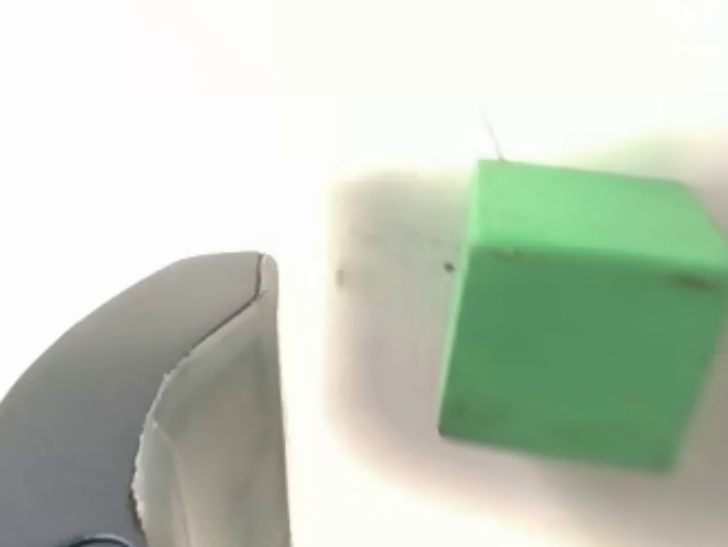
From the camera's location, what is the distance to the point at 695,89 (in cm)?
16.2

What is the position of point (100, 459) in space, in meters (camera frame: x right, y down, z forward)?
(-0.024, 0.017, 0.077)

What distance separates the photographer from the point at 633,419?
0.486 ft

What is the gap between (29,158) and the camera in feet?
0.601

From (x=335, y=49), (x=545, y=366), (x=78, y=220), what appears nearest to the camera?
(x=545, y=366)

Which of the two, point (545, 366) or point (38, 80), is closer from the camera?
point (545, 366)

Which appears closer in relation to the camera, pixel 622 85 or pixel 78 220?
pixel 622 85

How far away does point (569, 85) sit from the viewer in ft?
0.539

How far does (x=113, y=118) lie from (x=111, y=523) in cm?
12.4

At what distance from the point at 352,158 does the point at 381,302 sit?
0.105ft

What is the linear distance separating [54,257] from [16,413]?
11.7 cm

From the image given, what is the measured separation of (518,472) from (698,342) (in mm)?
70

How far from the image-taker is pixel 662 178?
16.9cm

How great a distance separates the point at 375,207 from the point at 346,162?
11mm

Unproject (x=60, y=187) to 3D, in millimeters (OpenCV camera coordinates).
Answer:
(-66, -19, 185)

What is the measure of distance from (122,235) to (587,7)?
10.3 centimetres

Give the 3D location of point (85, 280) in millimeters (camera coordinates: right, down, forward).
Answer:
(-64, 1, 194)

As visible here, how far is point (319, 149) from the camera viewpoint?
0.175 metres

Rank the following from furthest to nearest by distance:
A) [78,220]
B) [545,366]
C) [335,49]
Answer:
1. [78,220]
2. [335,49]
3. [545,366]

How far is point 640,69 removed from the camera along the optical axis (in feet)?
0.531

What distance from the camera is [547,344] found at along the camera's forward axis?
0.144m

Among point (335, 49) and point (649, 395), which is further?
point (335, 49)

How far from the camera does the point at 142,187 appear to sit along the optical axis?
0.183 m
